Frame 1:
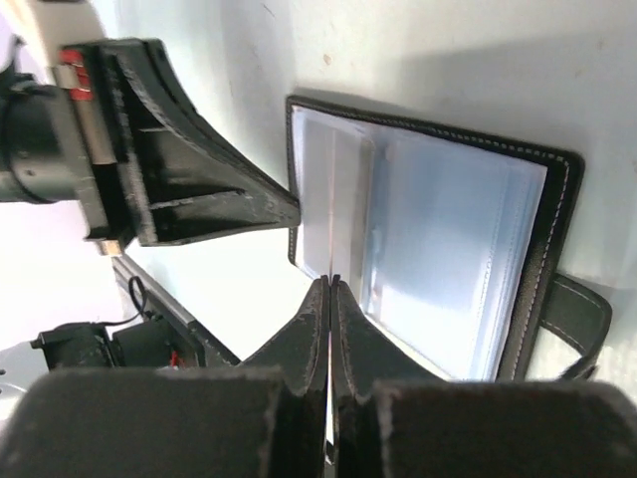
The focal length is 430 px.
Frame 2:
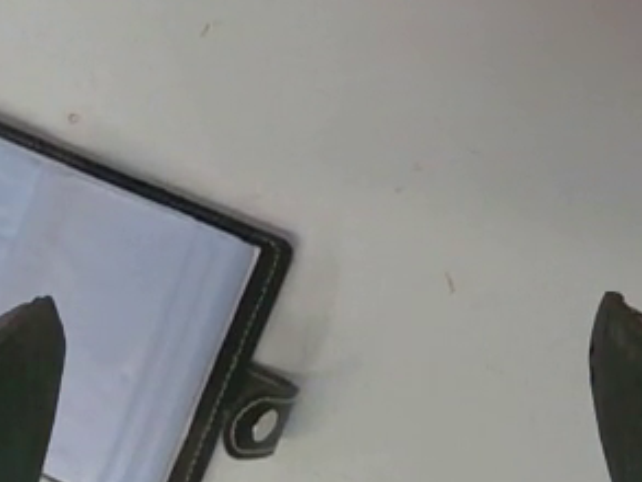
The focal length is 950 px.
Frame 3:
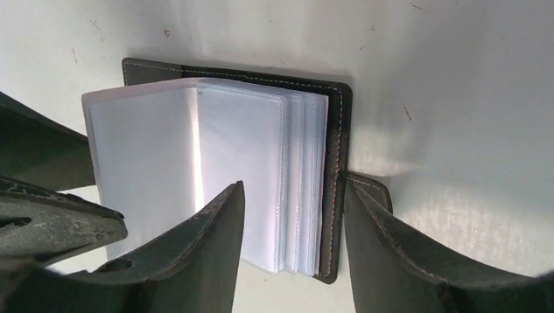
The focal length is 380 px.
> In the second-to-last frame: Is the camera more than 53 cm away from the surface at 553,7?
Nope
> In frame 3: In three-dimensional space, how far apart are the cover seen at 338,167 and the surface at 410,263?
10.3 cm
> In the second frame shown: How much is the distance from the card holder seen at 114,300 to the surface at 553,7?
17.0 cm
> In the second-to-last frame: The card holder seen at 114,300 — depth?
31.5 cm
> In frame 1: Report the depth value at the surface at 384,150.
18.7 cm
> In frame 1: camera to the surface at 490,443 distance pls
3.0 cm
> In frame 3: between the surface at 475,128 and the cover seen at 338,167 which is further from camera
The cover seen at 338,167
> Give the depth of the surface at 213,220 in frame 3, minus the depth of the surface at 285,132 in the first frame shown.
-14.6 cm
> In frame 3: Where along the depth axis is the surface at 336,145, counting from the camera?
17.3 cm
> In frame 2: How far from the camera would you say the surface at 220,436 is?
30.4 cm
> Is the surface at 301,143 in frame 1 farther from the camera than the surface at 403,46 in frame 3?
Yep
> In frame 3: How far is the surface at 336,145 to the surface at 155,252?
10.8 cm
